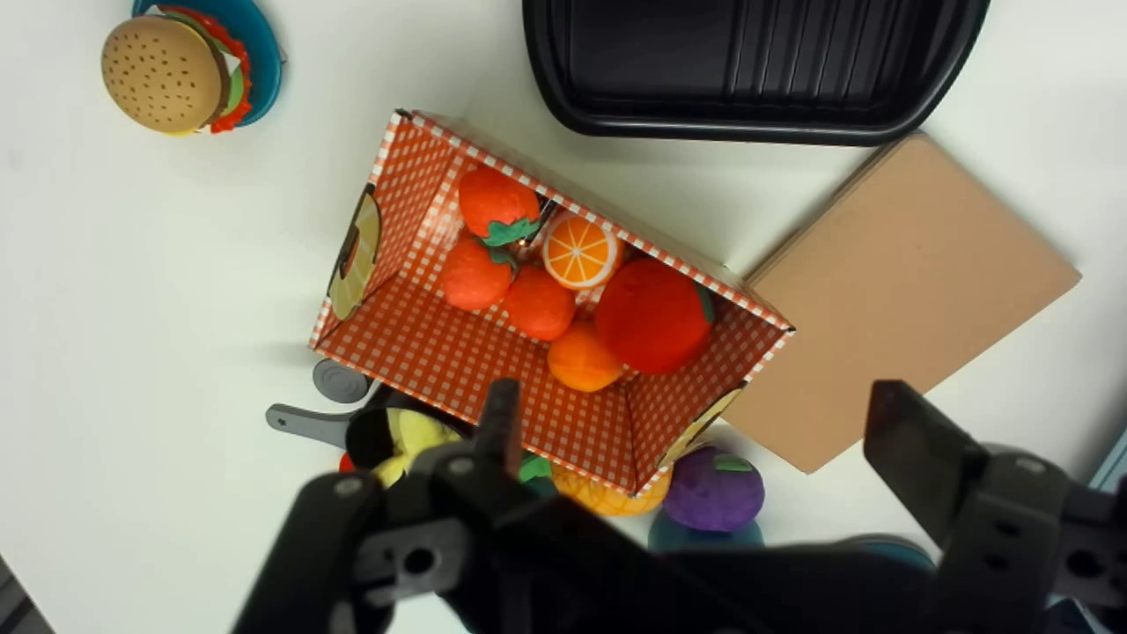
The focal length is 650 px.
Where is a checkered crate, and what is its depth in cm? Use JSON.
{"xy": [432, 349], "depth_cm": 47.4}
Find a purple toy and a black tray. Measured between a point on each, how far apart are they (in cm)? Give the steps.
Purple toy: pixel (714, 500), depth ≈ 53.1 cm
Black tray: pixel (792, 71), depth ≈ 41.0 cm
Offset across the image ≈ 30.7 cm
Depth offset = 53.1 - 41.0 = 12.1 cm
Total distance = √(offset across the image² + depth offset²) = √(30.7² + 12.1²) = 33.0 cm
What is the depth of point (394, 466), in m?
0.51
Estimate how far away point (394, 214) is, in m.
0.41
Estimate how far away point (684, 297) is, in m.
0.42
